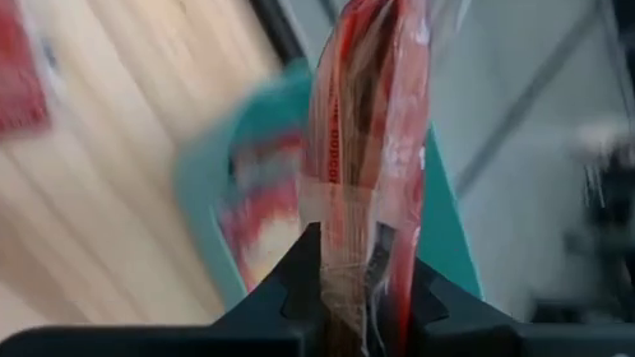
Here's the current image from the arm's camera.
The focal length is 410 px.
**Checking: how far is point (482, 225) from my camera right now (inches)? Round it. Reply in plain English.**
Seen from the camera, point (482, 225) lies at a depth of 87 inches.

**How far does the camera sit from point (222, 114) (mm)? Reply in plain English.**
The range from the camera to point (222, 114) is 344 millimetres.

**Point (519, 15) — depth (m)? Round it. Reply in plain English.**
From the viewpoint of this photo, point (519, 15) is 2.71 metres away.

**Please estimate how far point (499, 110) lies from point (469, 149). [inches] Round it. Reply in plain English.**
The actual distance between point (499, 110) and point (469, 149) is close to 17 inches.

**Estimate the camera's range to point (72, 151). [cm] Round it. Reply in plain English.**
The depth of point (72, 151) is 27 centimetres.

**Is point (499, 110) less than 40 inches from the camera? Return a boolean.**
False

